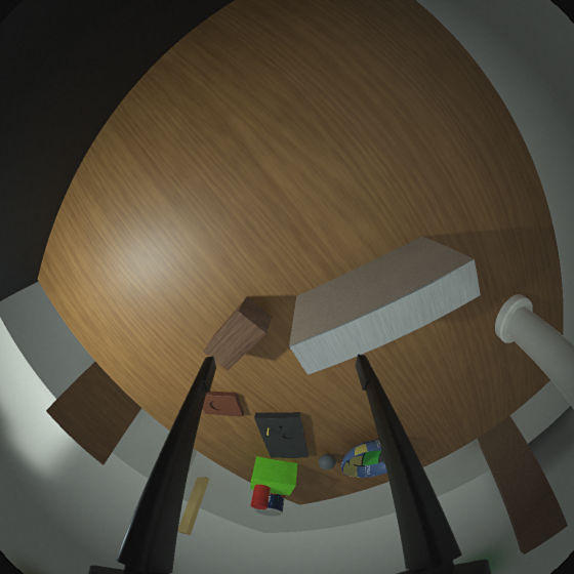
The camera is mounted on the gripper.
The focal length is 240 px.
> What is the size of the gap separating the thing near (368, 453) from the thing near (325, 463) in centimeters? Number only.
1.5
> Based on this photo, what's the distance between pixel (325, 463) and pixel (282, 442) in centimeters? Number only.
11.4
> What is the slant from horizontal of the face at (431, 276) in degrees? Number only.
89
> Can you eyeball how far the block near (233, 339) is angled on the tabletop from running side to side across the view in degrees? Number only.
49
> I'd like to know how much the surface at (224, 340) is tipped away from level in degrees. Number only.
0
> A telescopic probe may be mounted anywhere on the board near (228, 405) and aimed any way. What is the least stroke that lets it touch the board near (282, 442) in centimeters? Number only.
2.3
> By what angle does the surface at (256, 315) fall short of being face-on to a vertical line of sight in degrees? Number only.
90
